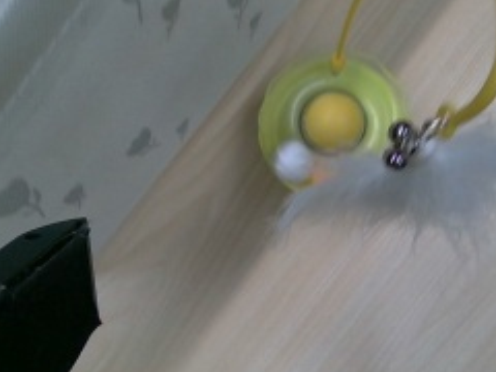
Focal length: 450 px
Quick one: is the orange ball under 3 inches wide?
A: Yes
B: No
A
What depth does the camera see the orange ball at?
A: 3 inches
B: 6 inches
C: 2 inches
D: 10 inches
D
